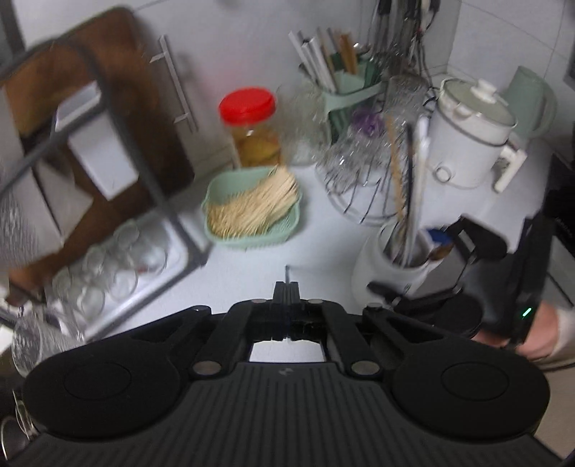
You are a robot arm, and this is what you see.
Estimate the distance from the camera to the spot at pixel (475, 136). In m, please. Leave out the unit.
0.389
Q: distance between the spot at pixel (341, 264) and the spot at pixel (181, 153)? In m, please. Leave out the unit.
0.301
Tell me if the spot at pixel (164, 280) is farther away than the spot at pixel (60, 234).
yes
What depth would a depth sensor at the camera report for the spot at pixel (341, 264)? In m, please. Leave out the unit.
0.415
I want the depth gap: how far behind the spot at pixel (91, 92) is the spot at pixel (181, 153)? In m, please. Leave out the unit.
0.201
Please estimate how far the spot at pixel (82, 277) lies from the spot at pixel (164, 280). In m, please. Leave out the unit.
0.154
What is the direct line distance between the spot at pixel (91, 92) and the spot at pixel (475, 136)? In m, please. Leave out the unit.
0.571
